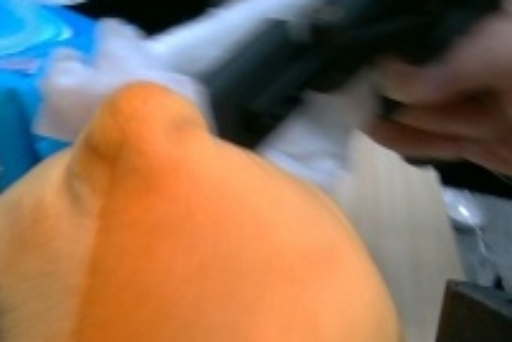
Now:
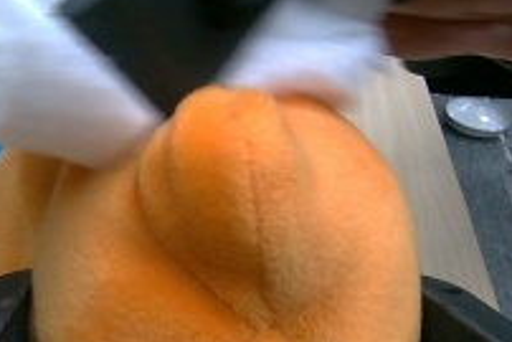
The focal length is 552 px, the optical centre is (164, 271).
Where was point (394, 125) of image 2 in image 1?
[407, 206]
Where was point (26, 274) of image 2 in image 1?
on the gripper
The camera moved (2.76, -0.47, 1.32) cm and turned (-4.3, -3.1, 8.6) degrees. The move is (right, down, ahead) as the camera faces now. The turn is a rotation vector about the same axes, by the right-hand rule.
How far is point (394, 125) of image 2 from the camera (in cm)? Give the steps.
Same point in image 1: (407, 206)
Lens distortion: small
Without the rotation = (407, 206) rotated by (4.3, 3.1, -8.6) degrees = (431, 122)
Shift in x = 431 - 394 = 37 px
Pixels from centre = 431 - 164 = 267 px
Depth = (focal length × move right - pixels from centre × move ahead) / shift = (552 × 2.76 - 267 × 1.32) / 37 = (1523.52 - 352.44) / 37 = 1171.08 / 37 = 31.7 cm
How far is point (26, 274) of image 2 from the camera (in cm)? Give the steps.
Same point in image 1: it moves with the camera, so can't triangulate
Depth ≈ 8.8 cm
